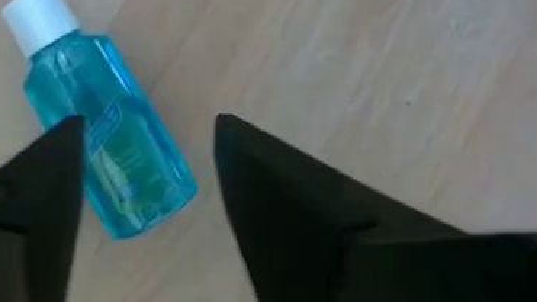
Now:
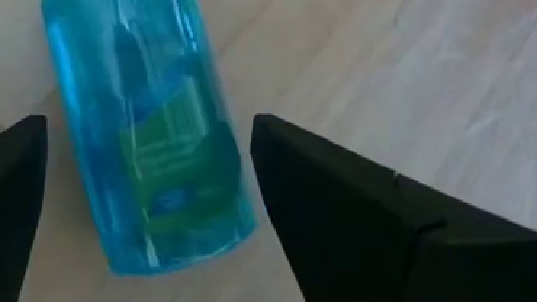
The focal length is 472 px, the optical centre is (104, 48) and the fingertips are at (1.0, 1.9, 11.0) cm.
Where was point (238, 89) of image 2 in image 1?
[169, 109]
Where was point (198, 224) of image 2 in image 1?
[156, 198]
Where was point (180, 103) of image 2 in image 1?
[125, 130]
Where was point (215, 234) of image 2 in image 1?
[170, 201]
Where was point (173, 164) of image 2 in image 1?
[129, 168]
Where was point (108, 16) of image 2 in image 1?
[66, 89]
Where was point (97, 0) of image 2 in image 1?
[57, 79]
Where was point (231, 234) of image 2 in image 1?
[180, 198]
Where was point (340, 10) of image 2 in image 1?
[239, 35]
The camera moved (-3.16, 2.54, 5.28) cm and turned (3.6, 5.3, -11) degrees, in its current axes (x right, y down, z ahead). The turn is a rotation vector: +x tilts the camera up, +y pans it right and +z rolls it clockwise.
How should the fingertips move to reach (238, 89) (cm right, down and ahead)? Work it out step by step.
In image 1: (169, 109)
Lens distortion: small
Without the rotation = (169, 109) rotated by (-3.6, -5.3, 11) degrees = (110, 146)
Disparity in x = 110 − 238 = -128 px
Pixels from centre = 110 − 104 = 6 px
Depth = (focal length × move right − pixels from centre × move ahead) / disparity = (472 × (-3.16) − 6 × 5.28) / (-128) = (-1491.52 − 31.68) / (-128) = -1523.2 / (-128) = 11.9 cm
Right of the camera = (x − centre x) × depth / focal length = (238 − 104) × 11.9 / 472 = 3.4 cm
Down from the camera = (y − centre y) × depth / focal length = (89 − 48) × 11.9 / 472 = 1.0 cm
From the fingertips = (right, down, depth) − fingertips = (3.4, 1.0, 11.9) − (1.0, 1.9, 11.0) = (2.4, -0.9, 0.9) cm
Between the fingers? maybe
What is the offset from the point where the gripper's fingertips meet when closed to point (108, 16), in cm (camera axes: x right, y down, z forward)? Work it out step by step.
In image 1: (66, 89)
Lens distortion: small
Without the rotation = (66, 89) rotated by (-3.6, -5.3, 11) degrees = (11, 107)
Disparity in x = 11 − 108 = -97 px
Pixels from centre = 11 − 104 = -93 px
Depth = (focal length × move right − pixels from centre × move ahead) / disparity = (472 × (-3.16) − (-93) × 5.28) / (-97) = (-1491.52 − (-491.04)) / (-97) = -1000.48 / (-97) = 10.3 cm
Right of the camera = (x − centre x) × depth / focal length = (108 − 104) × 10.3 / 472 = 0.1 cm
Down from the camera = (y − centre y) × depth / focal length = (16 − 48) × 10.3 / 472 = -0.7 cm
From the fingertips = (right, down, depth) − fingertips = (0.1, -0.7, 10.3) − (1.0, 1.9, 11.0) = (-0.9, -2.6, -0.7) cm
Between the fingers? no
